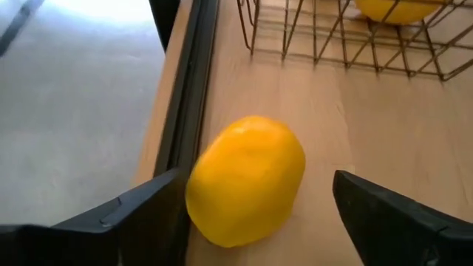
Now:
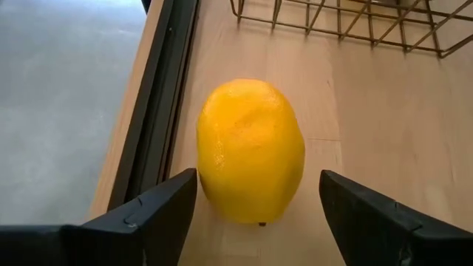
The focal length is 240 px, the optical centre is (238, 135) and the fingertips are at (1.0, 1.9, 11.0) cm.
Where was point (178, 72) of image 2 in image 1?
[199, 104]
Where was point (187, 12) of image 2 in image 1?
[205, 48]
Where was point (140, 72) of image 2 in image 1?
[165, 107]
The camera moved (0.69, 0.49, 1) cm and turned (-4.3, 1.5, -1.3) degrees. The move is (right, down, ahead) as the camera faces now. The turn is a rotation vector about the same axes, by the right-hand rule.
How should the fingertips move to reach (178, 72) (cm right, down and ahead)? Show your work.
Match in image 1: (199, 104)
Lens distortion: small
Without the rotation = (199, 104) rotated by (4.3, -1.5, 1.3) degrees = (193, 84)
Parallax in x = 193 - 178 = 15 px
Pixels from centre = 193 - 238 = -45 px
Depth = (focal length * move right - pixels from centre * move ahead) / parallax = (240 * 0.69 - (-45) * 1) / 15 = (165.6 - (-45)) / 15 = 210.6 / 15 = 14.0 cm
Right of the camera = (x - centre x) * depth / focal length = (178 - 238) * 14.0 / 240 = -3.5 cm
Down from the camera = (y - centre y) * depth / focal length = (72 - 135) * 14.0 / 240 = -3.7 cm
Offset = (right, down, depth) - fingertips = (-3.5, -3.7, 14.0) - (1.0, 1.9, 11.0) = (-4.5, -5.6, 3.0) cm
Would closing now pinch that exact spot? no
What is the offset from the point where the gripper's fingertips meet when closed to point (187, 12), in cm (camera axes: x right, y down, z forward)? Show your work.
Match in image 1: (205, 48)
Lens distortion: small
Without the rotation = (205, 48) rotated by (4.3, -1.5, 1.3) degrees = (200, 26)
Parallax in y = 26 - 12 = 14 px
Pixels from centre = 26 - 135 = -109 px
Depth = (focal length * move down - pixels from centre * move ahead) / parallax = (240 * 0.49 - (-109) * 1) / 14 = (117.6 - (-109)) / 14 = 226.6 / 14 = 16.2 cm
Right of the camera = (x - centre x) * depth / focal length = (187 - 238) * 16.2 / 240 = -3.4 cm
Down from the camera = (y - centre y) * depth / focal length = (12 - 135) * 16.2 / 240 = -8.3 cm
Offset = (right, down, depth) - fingertips = (-3.4, -8.3, 16.2) - (1.0, 1.9, 11.0) = (-4.4, -10.2, 5.2) cm
Would closing now pinch that exact spot? no
